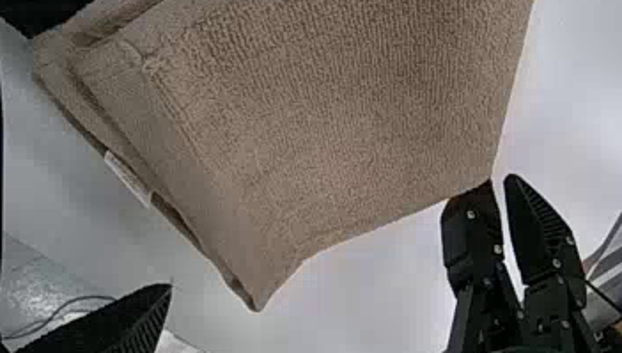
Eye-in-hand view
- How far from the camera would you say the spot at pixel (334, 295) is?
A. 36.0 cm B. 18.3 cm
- A
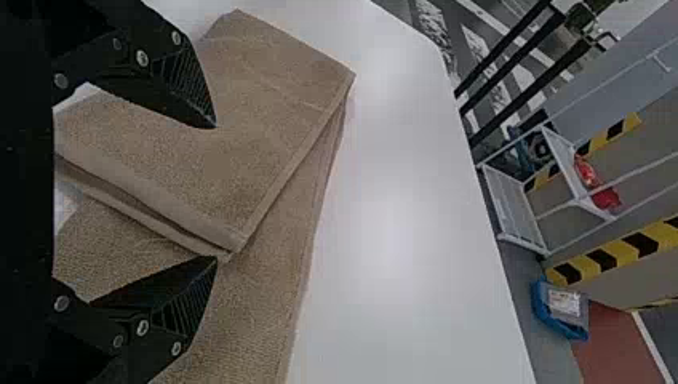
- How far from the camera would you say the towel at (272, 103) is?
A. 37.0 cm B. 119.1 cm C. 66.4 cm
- A
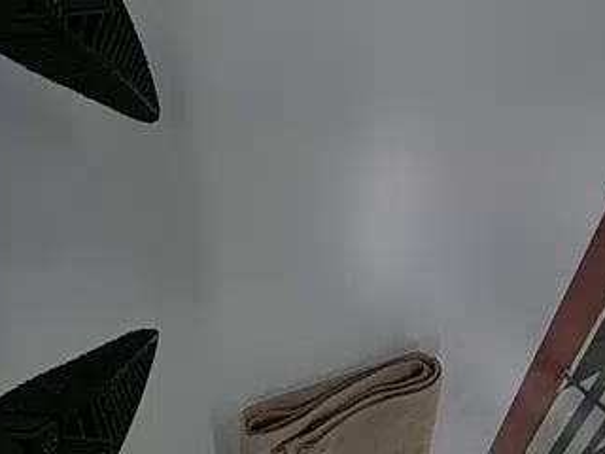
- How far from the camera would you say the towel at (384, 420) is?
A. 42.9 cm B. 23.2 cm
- A
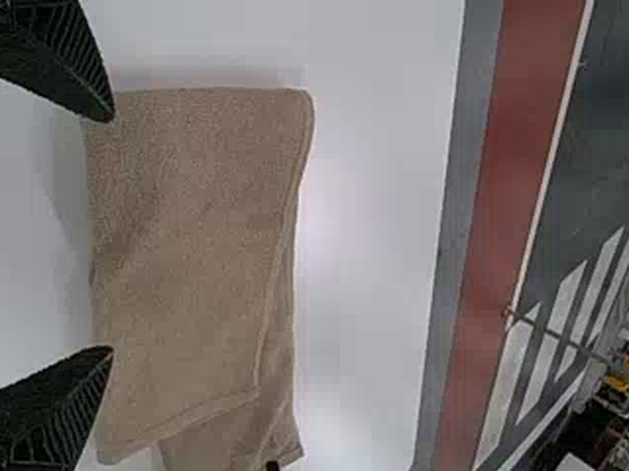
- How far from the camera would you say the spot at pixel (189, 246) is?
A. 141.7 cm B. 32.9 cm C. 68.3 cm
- B
